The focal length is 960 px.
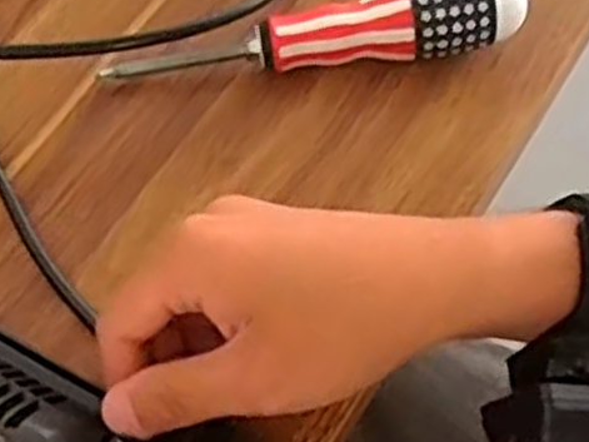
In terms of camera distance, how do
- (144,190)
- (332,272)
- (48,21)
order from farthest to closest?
(48,21) → (144,190) → (332,272)

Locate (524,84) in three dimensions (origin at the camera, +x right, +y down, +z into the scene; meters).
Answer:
(0.101, -0.060, 0.429)

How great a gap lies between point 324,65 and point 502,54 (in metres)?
0.081

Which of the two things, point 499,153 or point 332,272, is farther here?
point 499,153

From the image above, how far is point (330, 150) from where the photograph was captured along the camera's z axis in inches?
16.08

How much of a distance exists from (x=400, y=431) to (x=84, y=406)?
0.765 feet

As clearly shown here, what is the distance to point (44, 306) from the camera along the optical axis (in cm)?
37.5

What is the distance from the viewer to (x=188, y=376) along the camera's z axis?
0.307m

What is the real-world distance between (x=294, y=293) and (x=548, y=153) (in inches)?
51.99

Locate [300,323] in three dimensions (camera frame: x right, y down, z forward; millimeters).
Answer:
(2, 31, 297)

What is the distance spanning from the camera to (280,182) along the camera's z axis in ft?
1.309

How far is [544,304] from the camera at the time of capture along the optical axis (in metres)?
0.308

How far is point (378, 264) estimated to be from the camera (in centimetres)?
29.6

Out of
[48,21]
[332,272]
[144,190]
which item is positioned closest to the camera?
[332,272]

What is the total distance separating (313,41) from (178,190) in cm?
8.7

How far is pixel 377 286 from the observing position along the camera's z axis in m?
0.296

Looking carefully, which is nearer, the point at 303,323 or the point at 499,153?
the point at 303,323

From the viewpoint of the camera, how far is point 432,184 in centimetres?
40.0

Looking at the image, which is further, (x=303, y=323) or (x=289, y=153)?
(x=289, y=153)

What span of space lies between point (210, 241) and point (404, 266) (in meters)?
0.060

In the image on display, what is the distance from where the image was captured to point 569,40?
0.440 meters

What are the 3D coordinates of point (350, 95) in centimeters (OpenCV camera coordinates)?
(2.5, -5.5, 42.5)

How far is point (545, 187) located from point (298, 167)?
1.211m
